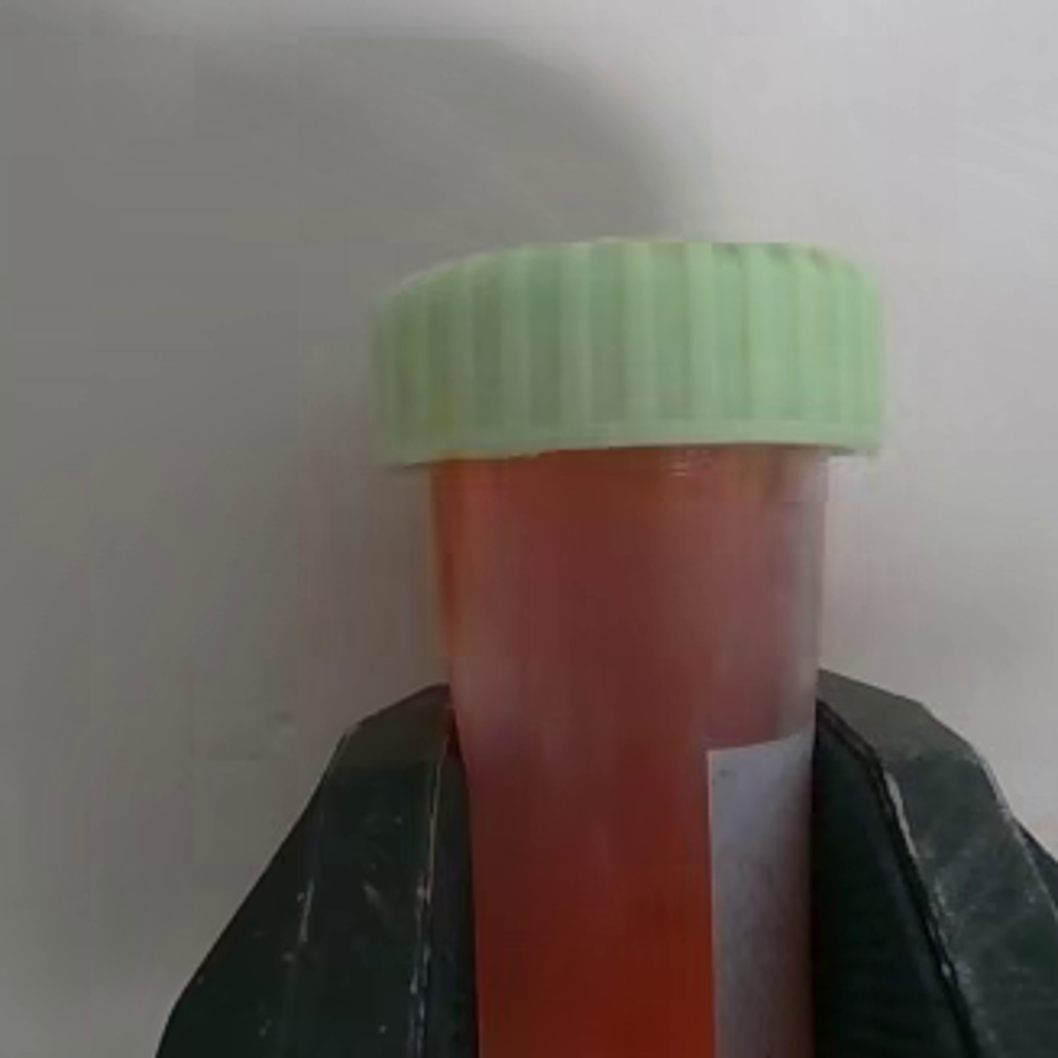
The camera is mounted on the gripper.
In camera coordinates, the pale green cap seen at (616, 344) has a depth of 7.1 centimetres.
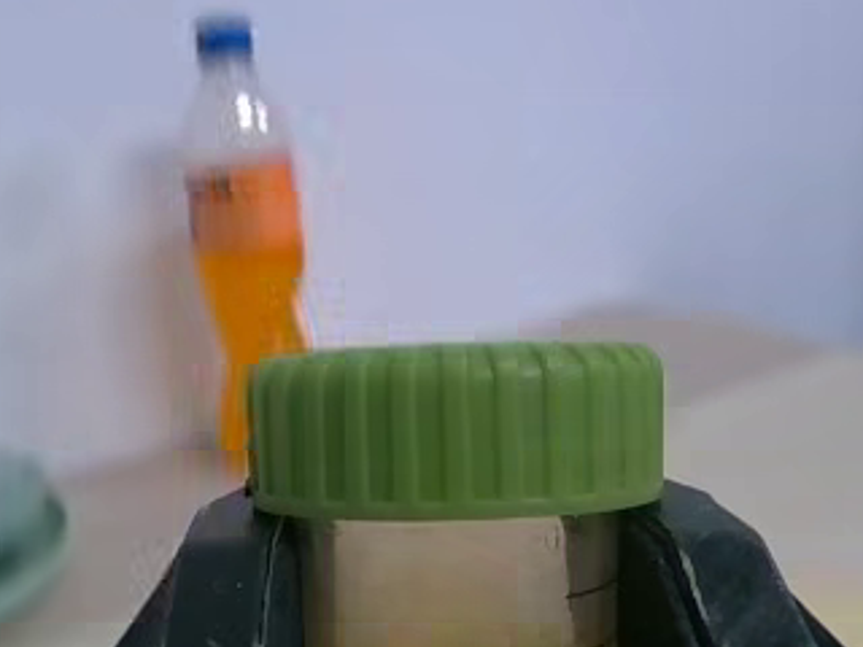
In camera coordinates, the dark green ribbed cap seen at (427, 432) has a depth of 7.6 centimetres.
